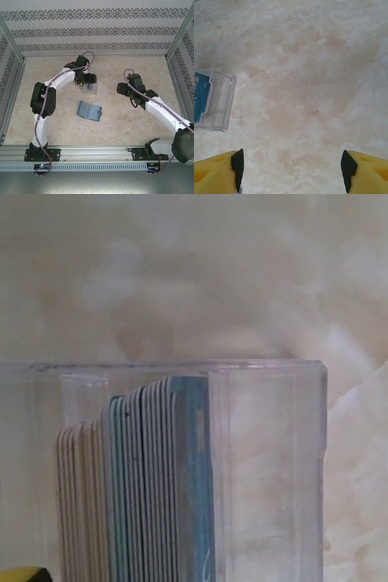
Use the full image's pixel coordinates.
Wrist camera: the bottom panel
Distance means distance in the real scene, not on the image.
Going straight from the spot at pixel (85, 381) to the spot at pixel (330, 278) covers 9.6 centimeters.
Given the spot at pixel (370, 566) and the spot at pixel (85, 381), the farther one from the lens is the spot at pixel (370, 566).
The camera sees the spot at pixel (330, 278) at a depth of 17.2 centimeters.
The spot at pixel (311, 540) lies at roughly 17.2 centimeters from the camera.
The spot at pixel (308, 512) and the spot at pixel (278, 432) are 3.4 centimeters apart.
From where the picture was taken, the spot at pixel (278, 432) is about 16.8 centimeters away.
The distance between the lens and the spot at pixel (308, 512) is 17.1 centimeters.
